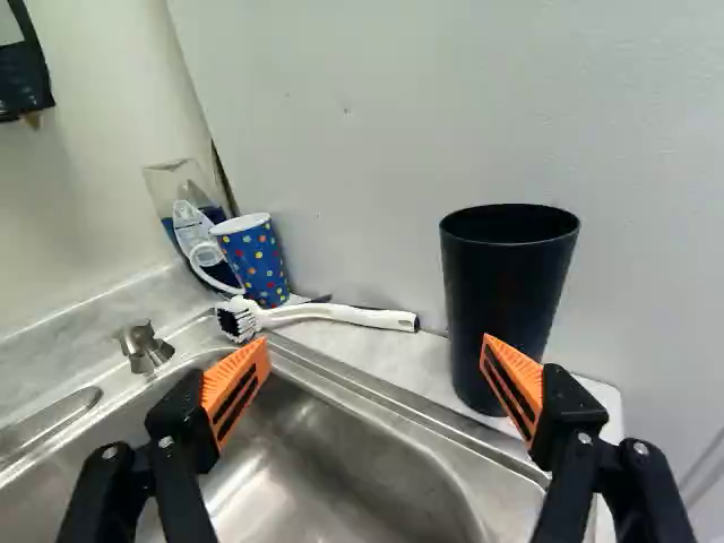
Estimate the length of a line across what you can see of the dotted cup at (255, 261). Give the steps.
True size: about 7.7 cm
Edge pixels: (232, 270), (282, 252)
Apparent size = sqrt((282 - 232)^2 + (270 - 252)^2) = 53 px
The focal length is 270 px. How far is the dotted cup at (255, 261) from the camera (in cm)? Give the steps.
Distance from the camera = focal length * true size / apparent size = 270 * 7.7 / 53 = 39.2 cm
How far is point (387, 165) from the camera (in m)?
0.278
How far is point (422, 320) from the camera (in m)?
0.347
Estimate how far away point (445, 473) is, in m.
0.211
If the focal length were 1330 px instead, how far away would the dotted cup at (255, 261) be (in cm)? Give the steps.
Distance from the camera = focal length * true size / apparent size = 1330 * 7.7 / 53 = 193.2 cm
